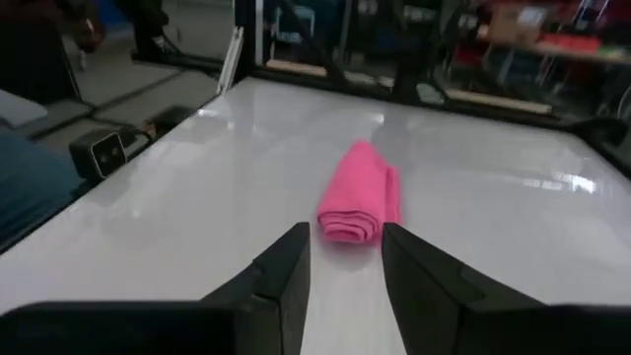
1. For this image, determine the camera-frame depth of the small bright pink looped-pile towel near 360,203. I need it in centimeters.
31.8 centimeters or so.
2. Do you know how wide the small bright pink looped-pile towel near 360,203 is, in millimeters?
Just about 89 millimeters.
